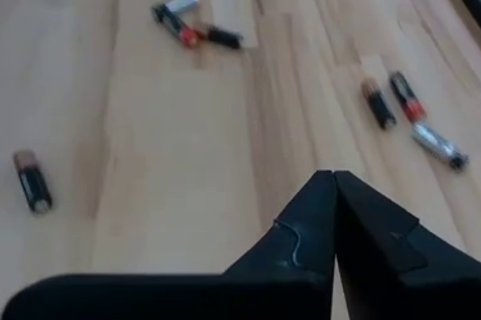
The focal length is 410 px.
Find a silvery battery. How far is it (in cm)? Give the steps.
Location: (430, 139)
Edges: (413, 127), (463, 164)
Span in the image = √((463 - 413)² + (164 - 127)²) = 62 px
Actual span ≈ 4.9 cm
Distance from the camera = focal length · actual span / span in the image = 410 · 4.9 / 62 = 32.4 cm
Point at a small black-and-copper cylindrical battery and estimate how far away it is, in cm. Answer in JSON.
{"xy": [30, 177], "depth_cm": 27.7}
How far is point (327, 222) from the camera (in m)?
0.07
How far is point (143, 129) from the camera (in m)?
0.33
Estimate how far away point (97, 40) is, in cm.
38.2
